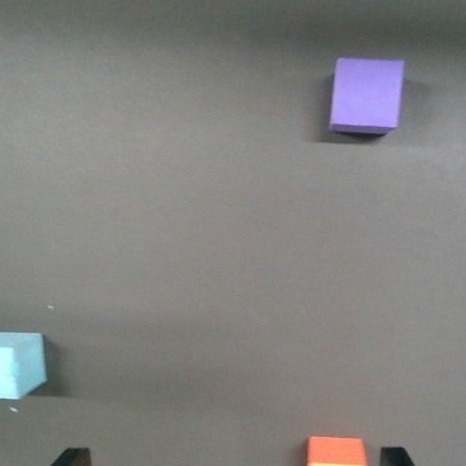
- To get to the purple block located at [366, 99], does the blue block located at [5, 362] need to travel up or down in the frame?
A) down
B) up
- B)
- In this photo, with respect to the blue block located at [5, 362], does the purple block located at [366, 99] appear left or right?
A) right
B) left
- A)
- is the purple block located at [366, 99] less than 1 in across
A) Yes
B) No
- B)
